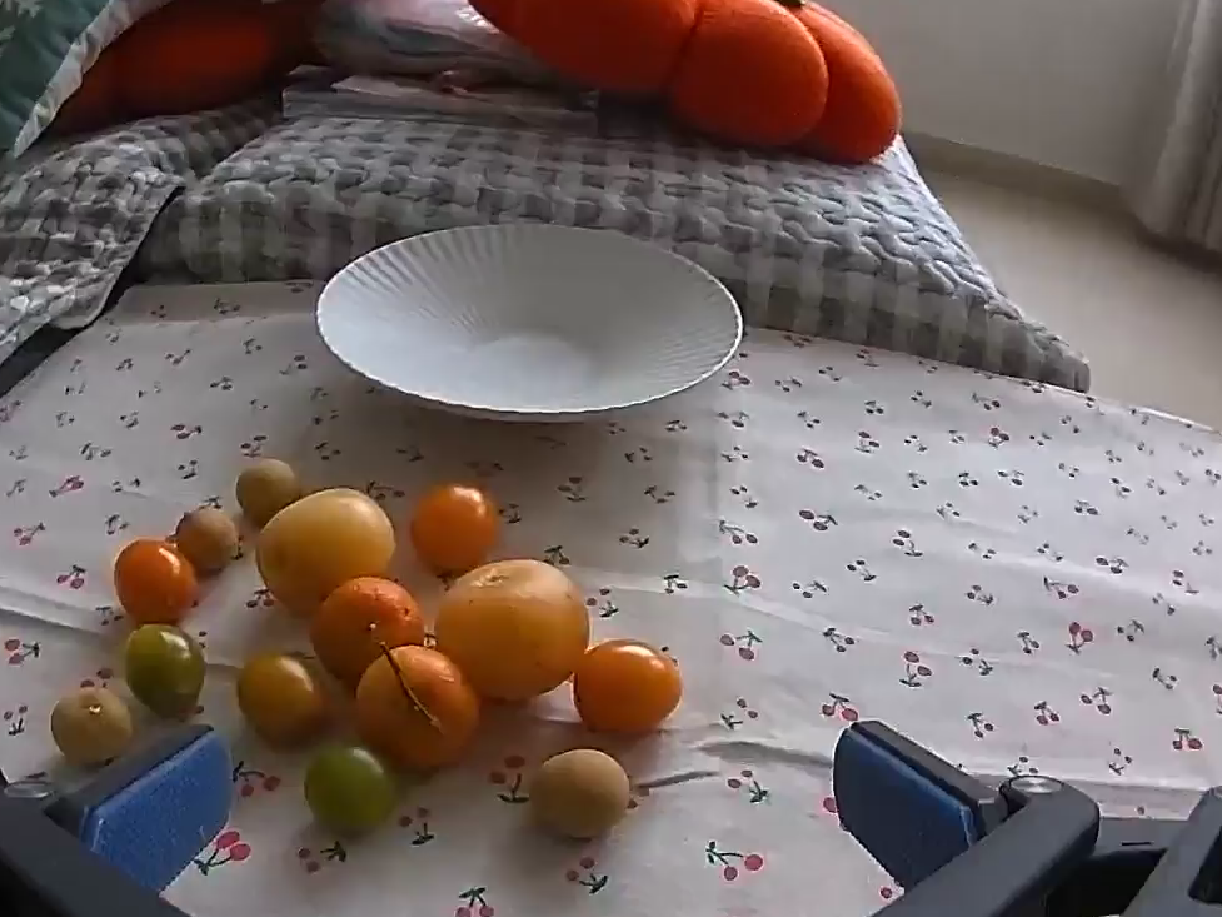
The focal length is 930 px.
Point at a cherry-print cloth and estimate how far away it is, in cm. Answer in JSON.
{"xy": [1118, 599], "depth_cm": 36.1}
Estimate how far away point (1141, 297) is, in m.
1.67
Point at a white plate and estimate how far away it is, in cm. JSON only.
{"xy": [508, 322], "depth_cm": 50.8}
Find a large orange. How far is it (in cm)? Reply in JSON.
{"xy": [508, 622], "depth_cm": 29.4}
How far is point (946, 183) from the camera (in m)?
2.14
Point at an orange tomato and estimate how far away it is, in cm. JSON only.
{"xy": [626, 683], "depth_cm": 29.2}
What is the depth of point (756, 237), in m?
0.53
